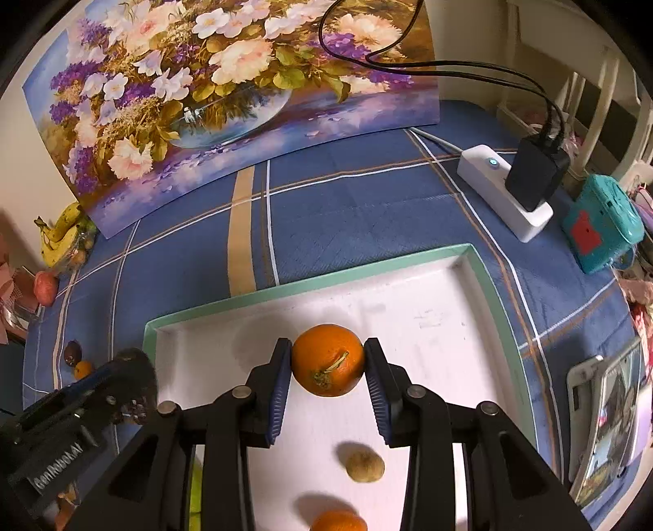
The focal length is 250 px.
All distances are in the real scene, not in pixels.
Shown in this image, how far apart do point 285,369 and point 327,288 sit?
0.097m

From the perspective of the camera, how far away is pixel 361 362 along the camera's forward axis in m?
0.106

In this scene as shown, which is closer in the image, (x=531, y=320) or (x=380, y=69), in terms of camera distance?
(x=531, y=320)

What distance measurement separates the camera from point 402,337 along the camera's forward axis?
0.573 feet

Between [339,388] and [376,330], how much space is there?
0.277 feet

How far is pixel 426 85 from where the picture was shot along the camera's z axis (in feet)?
0.778

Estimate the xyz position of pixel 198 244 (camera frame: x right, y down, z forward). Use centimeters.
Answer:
(-14.1, -3.9, 25.1)

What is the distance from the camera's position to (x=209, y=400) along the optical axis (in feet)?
0.577

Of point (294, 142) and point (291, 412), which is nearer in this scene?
point (291, 412)

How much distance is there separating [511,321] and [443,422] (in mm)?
153

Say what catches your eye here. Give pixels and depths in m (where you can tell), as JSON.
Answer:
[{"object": "small brown fruit", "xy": [365, 466], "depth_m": 0.122}, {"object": "teal box", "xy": [603, 222]}, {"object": "flower painting", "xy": [229, 94], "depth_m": 0.223}, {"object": "small orange", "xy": [338, 522]}, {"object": "phone", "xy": [603, 416]}, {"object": "tray", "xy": [309, 281], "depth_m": 0.179}]

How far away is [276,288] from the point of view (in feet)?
0.594

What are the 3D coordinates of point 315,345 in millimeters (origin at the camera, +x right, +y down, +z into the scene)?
(-4, 28, 105)

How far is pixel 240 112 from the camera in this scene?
0.244 m

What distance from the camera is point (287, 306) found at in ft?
0.652

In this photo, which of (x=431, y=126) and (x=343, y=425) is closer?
(x=343, y=425)

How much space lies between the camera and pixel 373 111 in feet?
0.875

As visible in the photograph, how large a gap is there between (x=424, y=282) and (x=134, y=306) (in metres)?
0.314
